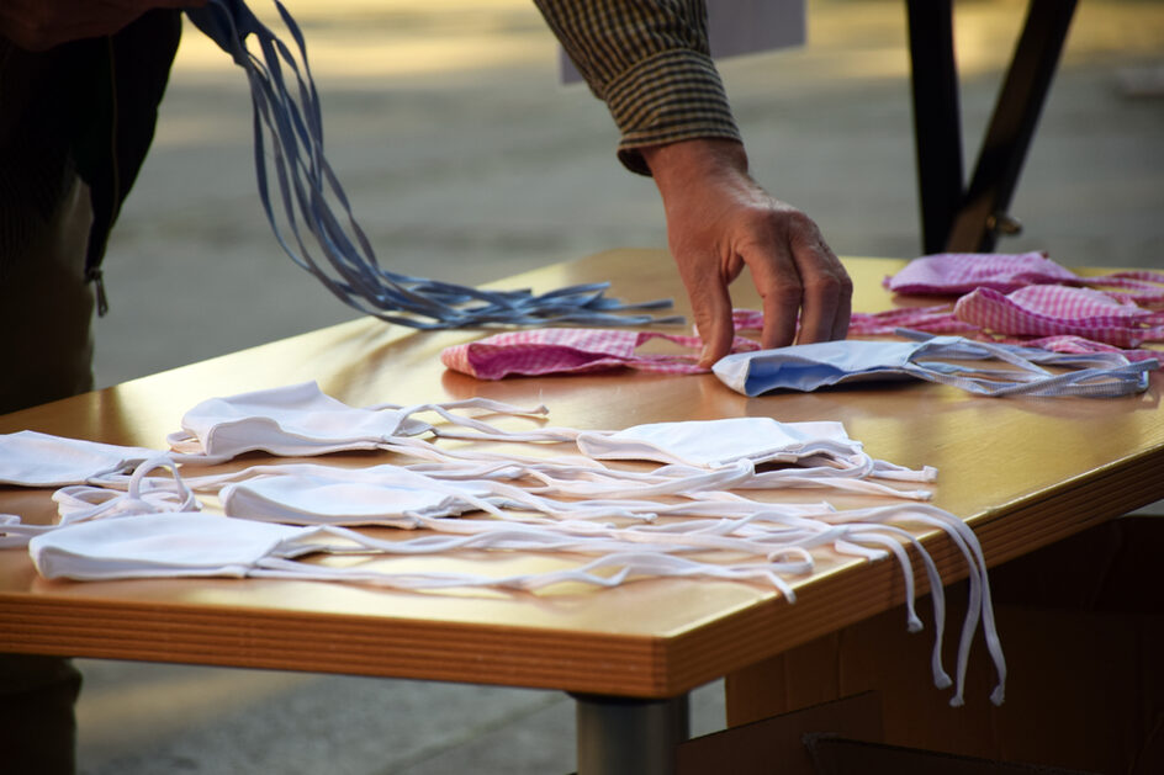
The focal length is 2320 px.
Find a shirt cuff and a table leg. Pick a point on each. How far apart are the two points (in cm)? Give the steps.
Shirt cuff: at (668, 104), depth ≈ 174.7 cm
Table leg: at (629, 734), depth ≈ 119.7 cm
Offset across the image ≈ 39.6 cm
Depth offset = 174.7 - 119.7 = 55.0 cm
Straight-line distance = sqrt(offset across the image^2 + depth offset^2) = sqrt(39.6^2 + 55.0^2) = 67.8 cm
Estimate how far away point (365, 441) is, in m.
1.432
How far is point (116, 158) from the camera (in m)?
1.853
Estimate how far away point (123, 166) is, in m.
1.863
